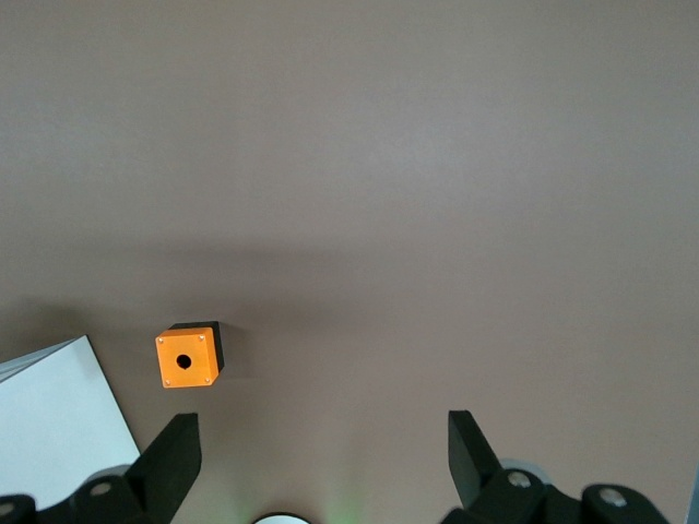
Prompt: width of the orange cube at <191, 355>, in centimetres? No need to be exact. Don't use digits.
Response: Nine centimetres

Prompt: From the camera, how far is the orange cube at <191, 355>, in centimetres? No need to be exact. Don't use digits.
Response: Sixty centimetres

